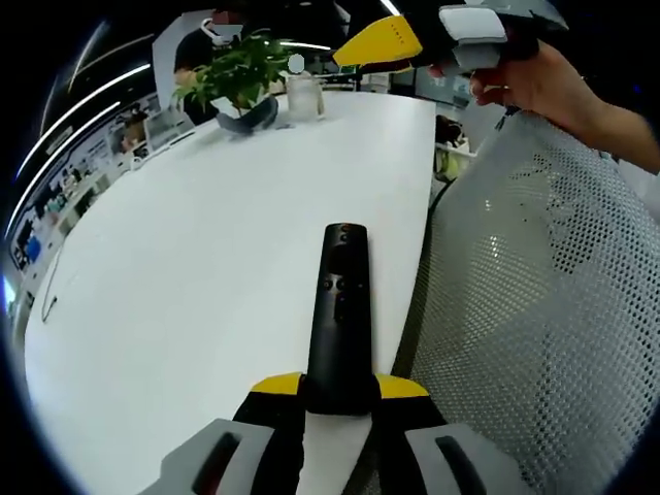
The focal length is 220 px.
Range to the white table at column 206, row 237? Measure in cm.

It's 21.4 centimetres away.

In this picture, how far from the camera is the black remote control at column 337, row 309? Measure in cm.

It's 12.3 centimetres away.

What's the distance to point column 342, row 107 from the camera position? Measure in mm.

About 650 millimetres from the camera.

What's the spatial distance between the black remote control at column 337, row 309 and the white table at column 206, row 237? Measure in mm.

Best guess: 185 millimetres.

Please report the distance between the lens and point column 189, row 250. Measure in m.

Looks like 0.202 metres.

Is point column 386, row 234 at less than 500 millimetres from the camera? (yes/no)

Yes.

